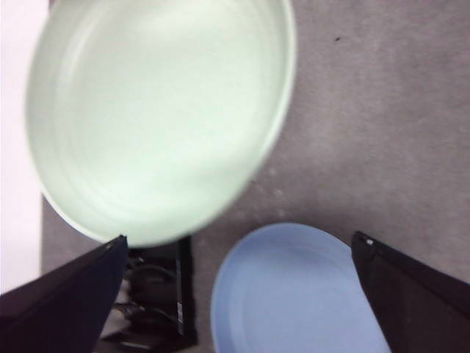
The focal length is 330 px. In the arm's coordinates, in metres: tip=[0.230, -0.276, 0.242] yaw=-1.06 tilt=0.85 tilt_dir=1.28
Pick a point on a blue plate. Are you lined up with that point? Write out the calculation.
Blue plate: pixel (293, 295)
Where the gripper would land, going straight down: (243, 257)
Error right in the picture ≈ 0.033 m
Error up in the picture ≈ -0.009 m
Picture right, in the arm's axes = (cos(yaw), sin(yaw)) = (cos(-1.06), sin(-1.06)) = (0.489, -0.872)
Picture up, in the arm's axes = (-sin(yaw), cos(yaw)) = (0.872, 0.489)
Move = error right * picture right + error up * picture up = 0.033 * (0.489, -0.872) + (-0.009) * (0.872, 0.489) = (0.008, -0.033) m
Goal = tip + move = (0.230, -0.276) + (0.008, -0.033) = (0.238, -0.309) m
Length of the move = sqrt(0.008^2 + (-0.033)^2) = 0.034 m
Lined up (within 0.02 m)? 0.034 >= 0.02, so no
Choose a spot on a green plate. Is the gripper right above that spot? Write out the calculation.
Green plate: pixel (161, 110)
Where the gripper would land, going straight down: (243, 257)
Error right in the picture ≈ -0.107 m
Error up in the picture ≈ 0.101 m
Picture right, in the arm's axes = (cos(yaw), sin(yaw)) = (cos(-1.06), sin(-1.06)) = (0.489, -0.872)
Picture up, in the arm's axes = (-sin(yaw), cos(yaw)) = (0.872, 0.489)
Move = error right * picture right + error up * picture up = -0.107 * (0.489, -0.872) + 0.101 * (0.872, 0.489) = (0.036, 0.143) m
Goal = tip + move = (0.230, -0.276) + (0.036, 0.143) = (0.266, -0.133) m
Length of the move = sqrt(0.036^2 + 0.143^2) = 0.147 m
Lined up (within 0.02 m)? 0.147 >= 0.02, so no
